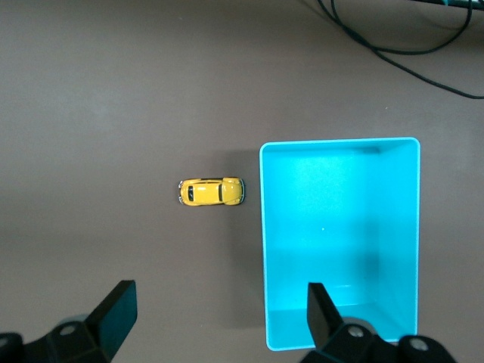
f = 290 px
To end up at the teal bin at (340,198), should the yellow beetle car be nudged left or right?
A: left
B: right
B
Looking at the gripper camera image, is the yellow beetle car wider than 8 cm?
A: Yes
B: No
B
